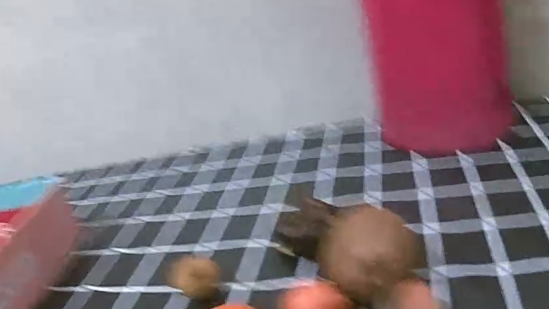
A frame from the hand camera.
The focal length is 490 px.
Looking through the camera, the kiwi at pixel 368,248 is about twenty-three centimetres away.
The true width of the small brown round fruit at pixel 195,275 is three centimetres.
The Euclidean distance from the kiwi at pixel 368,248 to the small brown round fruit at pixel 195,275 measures eleven centimetres.
